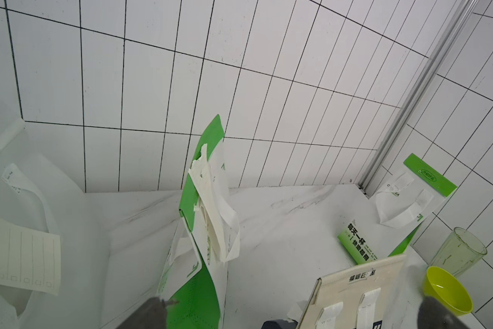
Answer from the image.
- Along the approach vector, what's the offset from the TCP to the lined cream receipt at pixel (10, 254)? A rough figure will do.
- Looking down the gripper's axis, the fingertips are behind the lined cream receipt at pixel (10, 254) by 109 mm.
- Sideways and up-down adjustment to point the claw at the white bag at pixel (40, 316)? A rough figure will do.
- To line the gripper up with the white bag at pixel (40, 316), it should move 229 mm left and 140 mm down.
- What lateral offset do the fingertips have to make up to be aligned with the lined cream receipt at pixel (10, 254)? A rough figure will do.
- Relative to the jaws, the side-to-side position of the lined cream receipt at pixel (10, 254) is 248 mm left.
- Along the approach direction, how far is the white bag at pixel (40, 316) past the fingertips? A rough figure will do.
- Ignoring sideways offset, the white bag at pixel (40, 316) is ahead of the fingertips along the gripper's pointing direction by 91 mm.
